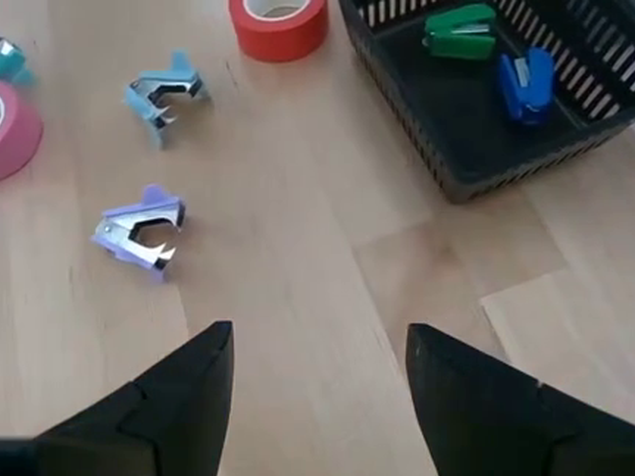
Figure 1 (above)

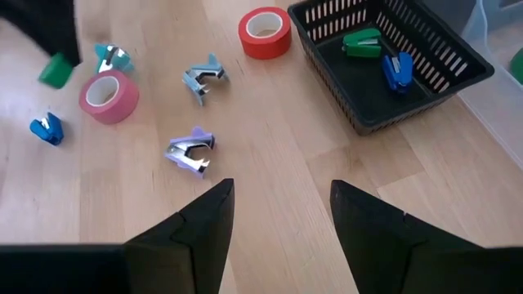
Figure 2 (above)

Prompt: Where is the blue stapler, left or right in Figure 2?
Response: left

